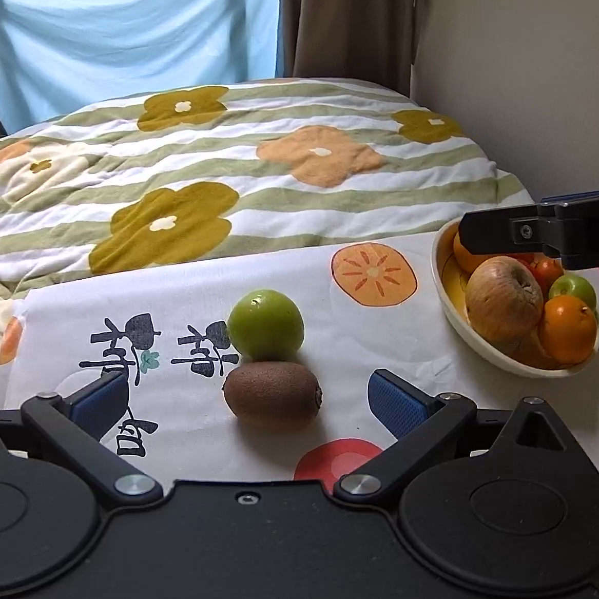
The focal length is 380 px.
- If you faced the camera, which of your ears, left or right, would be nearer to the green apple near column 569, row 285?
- left
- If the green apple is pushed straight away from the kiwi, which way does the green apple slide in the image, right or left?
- right
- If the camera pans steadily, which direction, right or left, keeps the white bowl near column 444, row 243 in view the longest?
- right
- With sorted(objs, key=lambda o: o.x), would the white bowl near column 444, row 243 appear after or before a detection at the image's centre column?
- after
